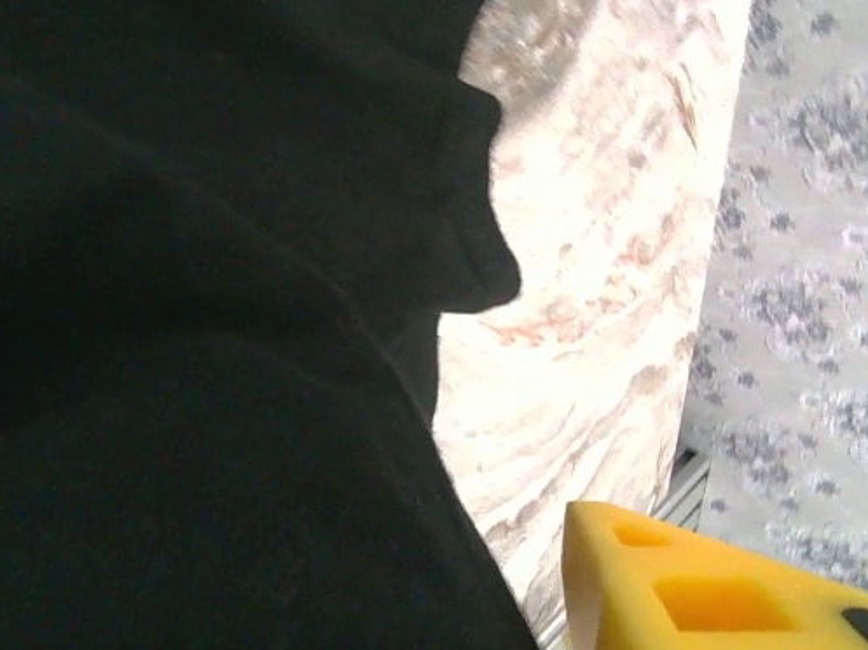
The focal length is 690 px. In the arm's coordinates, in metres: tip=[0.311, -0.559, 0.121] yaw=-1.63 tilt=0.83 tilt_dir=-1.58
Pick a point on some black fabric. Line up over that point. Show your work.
Black fabric: at (182, 140)
Going straight down, the gripper lands at: (150, 335)
Gap right in the image ≈ 0.011 m
Gap up in the image ≈ 0.042 m
Image right, in the arm's axes = (cos(yaw), sin(yaw)) = (cos(-1.63), sin(-1.63)) = (-0.059, -0.998)
Image up, in the arm's axes = (-sin(yaw), cos(yaw)) = (0.998, -0.059)
Move = gap right × image right + gap up × image up = 0.011 × (-0.059, -0.998) + 0.042 × (0.998, -0.059) = (0.041, -0.013) m
New position = tip + move = (0.311, -0.559) + (0.041, -0.013) = (0.352, -0.572) m
Distance to move = √(0.041² + (-0.013)²) = 0.043 m
Lined up before the move (within 0.02 m)? 0.043 ≥ 0.02, so no
